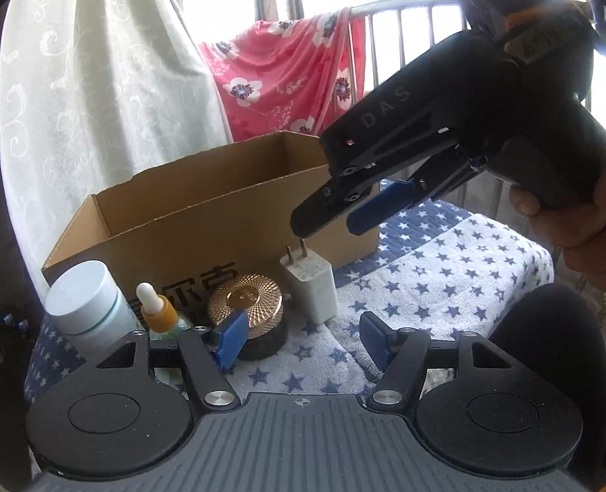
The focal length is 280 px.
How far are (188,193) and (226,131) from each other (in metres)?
0.829

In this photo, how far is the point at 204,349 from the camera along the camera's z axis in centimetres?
8.3

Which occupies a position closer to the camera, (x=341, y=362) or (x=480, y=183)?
(x=341, y=362)

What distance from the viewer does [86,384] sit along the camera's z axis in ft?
0.170

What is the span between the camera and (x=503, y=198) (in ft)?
2.623

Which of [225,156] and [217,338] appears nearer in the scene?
[217,338]

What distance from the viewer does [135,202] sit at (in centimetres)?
36.4

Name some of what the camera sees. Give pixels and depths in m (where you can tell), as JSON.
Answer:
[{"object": "white charger plug", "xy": [311, 284], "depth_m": 0.206}, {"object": "dropper bottle", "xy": [157, 309]}, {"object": "pink floral cloth", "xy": [288, 76], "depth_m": 1.163}, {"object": "gold-lidded jar", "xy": [246, 303]}, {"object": "star cloth", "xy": [455, 273], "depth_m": 0.246}, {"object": "pale curtain", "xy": [95, 114], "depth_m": 0.647}]

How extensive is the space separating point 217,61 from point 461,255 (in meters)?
1.562

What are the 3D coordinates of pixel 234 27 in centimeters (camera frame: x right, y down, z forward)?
(-42.0, -136.2, 135.7)

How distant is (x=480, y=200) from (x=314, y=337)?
3.177 ft

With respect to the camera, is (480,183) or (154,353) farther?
(480,183)

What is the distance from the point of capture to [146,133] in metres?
0.826

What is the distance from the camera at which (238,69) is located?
1289 millimetres

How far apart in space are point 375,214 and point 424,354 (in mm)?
93

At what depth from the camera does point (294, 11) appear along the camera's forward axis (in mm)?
1347

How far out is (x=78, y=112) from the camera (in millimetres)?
588

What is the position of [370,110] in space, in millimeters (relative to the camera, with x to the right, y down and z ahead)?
(24, -47, 89)
